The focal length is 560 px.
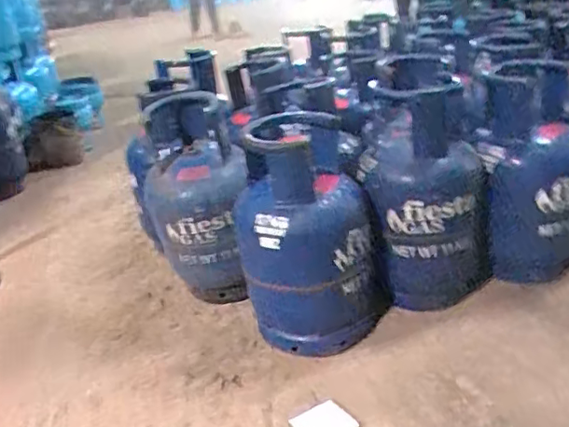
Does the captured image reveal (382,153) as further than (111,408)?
Yes

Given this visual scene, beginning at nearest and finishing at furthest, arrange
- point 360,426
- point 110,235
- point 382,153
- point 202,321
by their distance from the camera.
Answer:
1. point 360,426
2. point 382,153
3. point 202,321
4. point 110,235

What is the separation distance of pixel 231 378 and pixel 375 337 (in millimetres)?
367

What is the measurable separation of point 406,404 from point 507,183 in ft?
1.959

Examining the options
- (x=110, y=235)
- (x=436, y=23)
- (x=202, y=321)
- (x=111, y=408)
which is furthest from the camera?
(x=436, y=23)

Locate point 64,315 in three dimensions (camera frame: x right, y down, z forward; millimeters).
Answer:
(-642, 299, 1644)

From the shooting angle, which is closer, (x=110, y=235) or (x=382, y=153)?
(x=382, y=153)

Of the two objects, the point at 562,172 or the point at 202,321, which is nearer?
the point at 562,172

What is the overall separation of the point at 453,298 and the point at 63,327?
1084 millimetres

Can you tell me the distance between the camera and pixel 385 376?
48.43 inches

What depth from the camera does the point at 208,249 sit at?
1509 mm

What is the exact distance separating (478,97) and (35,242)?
155.2 centimetres

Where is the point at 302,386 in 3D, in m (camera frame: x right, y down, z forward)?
(0.041, 0.389, 1.263)

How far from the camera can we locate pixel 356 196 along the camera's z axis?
128.4 cm

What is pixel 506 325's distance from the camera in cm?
136.0

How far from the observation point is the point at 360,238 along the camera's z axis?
1277 millimetres

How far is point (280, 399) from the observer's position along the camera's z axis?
4.061 feet

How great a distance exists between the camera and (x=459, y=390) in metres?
1.192

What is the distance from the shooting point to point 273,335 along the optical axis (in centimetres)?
140.4

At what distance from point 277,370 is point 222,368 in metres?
0.156

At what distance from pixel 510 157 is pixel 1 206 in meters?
2.031

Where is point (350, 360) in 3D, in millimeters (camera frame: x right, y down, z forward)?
(157, 350, 1339)

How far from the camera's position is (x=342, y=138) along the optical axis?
145.3 cm
